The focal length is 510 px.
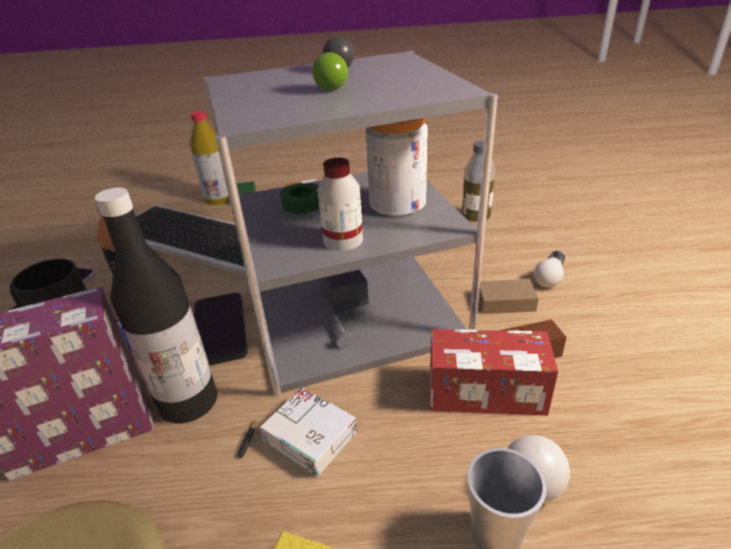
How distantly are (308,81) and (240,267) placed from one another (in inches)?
15.46

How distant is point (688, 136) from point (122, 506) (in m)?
1.468

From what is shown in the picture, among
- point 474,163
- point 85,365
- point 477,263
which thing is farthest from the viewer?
point 474,163

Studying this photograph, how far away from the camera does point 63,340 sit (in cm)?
52.9

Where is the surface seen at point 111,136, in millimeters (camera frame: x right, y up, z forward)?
(-777, 420, 1557)

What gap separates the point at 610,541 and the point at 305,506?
1.011ft

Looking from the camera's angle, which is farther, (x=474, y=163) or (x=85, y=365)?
(x=474, y=163)

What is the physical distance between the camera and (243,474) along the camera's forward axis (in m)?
0.581

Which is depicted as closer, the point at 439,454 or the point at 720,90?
the point at 439,454

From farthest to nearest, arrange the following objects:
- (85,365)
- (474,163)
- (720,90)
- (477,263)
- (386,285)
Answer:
1. (720,90)
2. (474,163)
3. (386,285)
4. (477,263)
5. (85,365)

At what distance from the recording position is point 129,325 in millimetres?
554

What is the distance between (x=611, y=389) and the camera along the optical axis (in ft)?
2.144

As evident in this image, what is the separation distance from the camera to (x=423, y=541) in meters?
0.509

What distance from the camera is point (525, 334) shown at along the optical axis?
24.86 inches

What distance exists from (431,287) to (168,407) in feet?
1.402

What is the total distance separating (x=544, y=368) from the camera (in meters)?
0.584

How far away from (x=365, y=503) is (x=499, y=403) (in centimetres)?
19.9

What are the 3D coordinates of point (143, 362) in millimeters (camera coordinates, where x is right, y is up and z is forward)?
(-255, -102, 588)

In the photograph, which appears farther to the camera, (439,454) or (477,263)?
(477,263)

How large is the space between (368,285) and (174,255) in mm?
398

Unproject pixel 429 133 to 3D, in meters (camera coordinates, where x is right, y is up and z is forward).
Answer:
(0.182, 0.398, 1.438)

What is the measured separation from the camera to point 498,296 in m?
0.778

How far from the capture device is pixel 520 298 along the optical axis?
2.530ft
